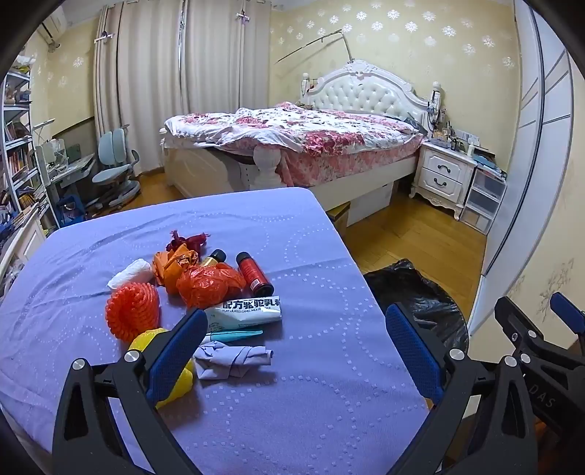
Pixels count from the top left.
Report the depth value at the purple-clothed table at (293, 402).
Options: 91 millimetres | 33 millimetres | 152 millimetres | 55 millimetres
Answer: 152 millimetres
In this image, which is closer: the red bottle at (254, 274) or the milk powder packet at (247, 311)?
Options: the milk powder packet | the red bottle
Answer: the milk powder packet
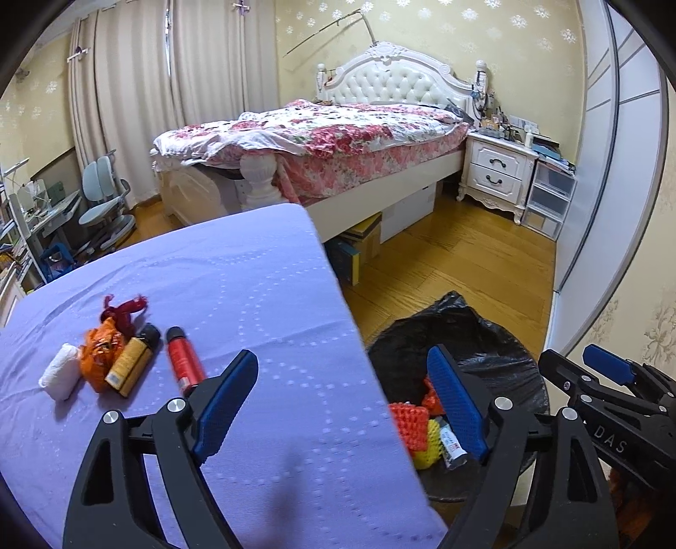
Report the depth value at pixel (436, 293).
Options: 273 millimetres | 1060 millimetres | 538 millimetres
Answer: 1060 millimetres
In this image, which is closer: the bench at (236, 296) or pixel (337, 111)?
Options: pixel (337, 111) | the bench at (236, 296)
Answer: the bench at (236, 296)
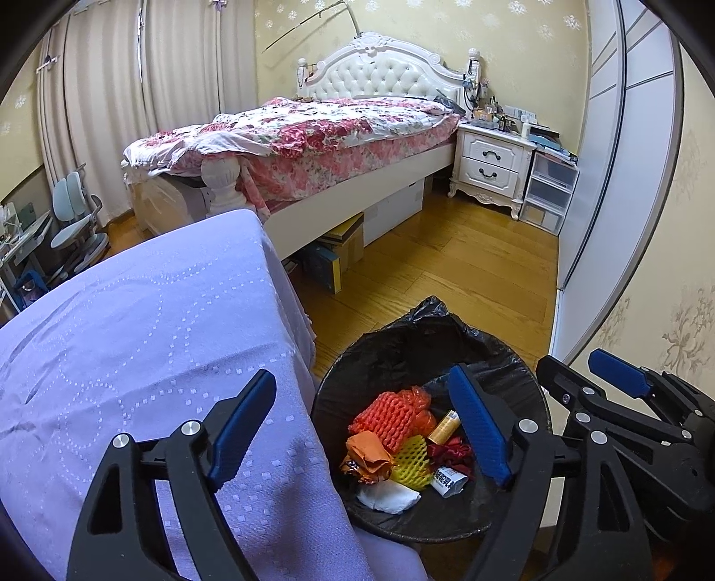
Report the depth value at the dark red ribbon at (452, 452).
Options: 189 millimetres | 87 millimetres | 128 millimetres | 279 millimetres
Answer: 279 millimetres
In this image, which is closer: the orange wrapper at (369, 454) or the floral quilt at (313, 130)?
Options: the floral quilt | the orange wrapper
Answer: the orange wrapper
